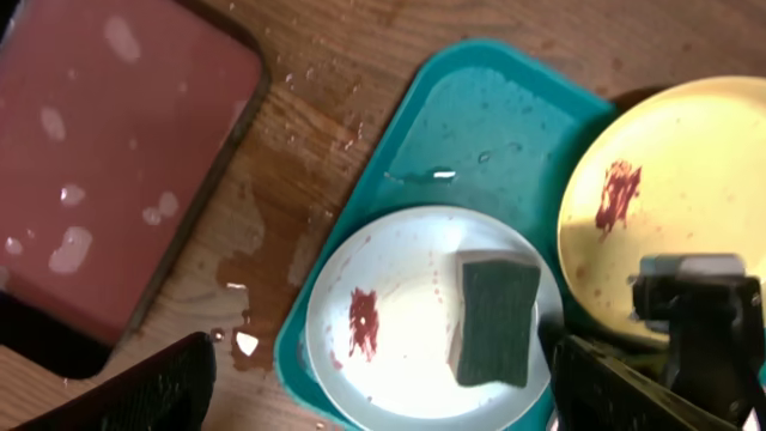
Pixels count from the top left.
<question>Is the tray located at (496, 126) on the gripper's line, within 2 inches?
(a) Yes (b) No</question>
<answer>(b) No</answer>
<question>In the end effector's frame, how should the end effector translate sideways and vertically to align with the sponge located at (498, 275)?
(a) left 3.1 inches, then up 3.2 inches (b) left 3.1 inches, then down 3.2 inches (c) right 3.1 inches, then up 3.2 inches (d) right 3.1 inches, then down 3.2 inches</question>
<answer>(d) right 3.1 inches, then down 3.2 inches</answer>
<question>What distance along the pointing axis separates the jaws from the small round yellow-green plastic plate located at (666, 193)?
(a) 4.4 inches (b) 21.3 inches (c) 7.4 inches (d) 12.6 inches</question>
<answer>(c) 7.4 inches</answer>
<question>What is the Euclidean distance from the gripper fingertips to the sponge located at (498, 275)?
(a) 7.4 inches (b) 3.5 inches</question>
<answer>(a) 7.4 inches</answer>
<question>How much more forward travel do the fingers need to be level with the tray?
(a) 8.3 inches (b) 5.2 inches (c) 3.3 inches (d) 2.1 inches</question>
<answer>(a) 8.3 inches</answer>
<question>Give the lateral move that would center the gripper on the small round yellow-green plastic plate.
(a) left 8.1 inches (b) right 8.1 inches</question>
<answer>(b) right 8.1 inches</answer>
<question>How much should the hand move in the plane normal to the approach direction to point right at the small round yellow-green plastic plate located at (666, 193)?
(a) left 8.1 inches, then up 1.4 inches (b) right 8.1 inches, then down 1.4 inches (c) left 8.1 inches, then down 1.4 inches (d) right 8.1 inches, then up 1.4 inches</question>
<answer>(b) right 8.1 inches, then down 1.4 inches</answer>
